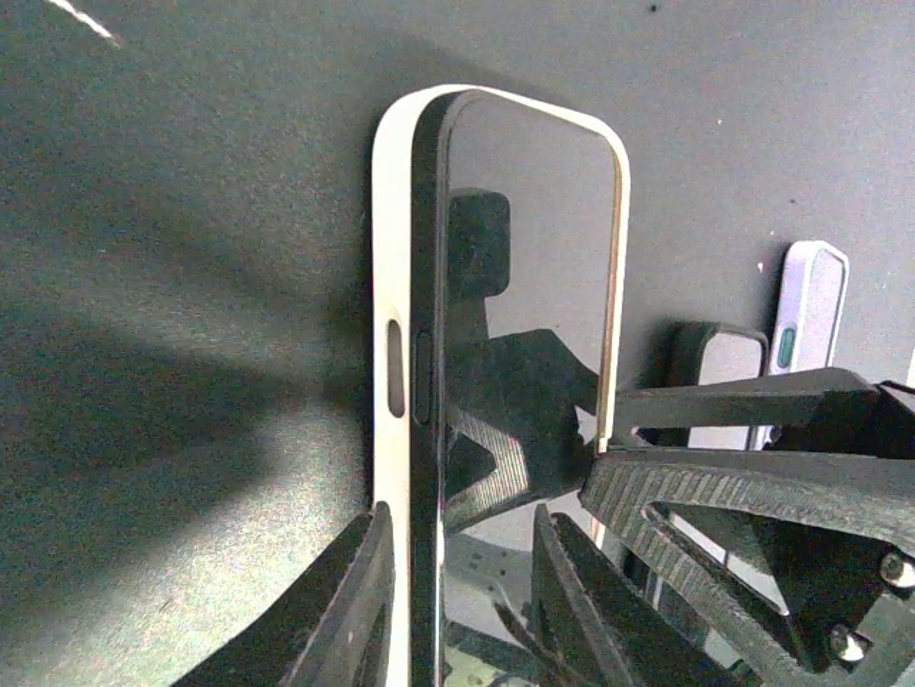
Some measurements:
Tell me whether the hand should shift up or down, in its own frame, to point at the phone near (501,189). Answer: Up.
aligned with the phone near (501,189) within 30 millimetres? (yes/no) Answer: No.
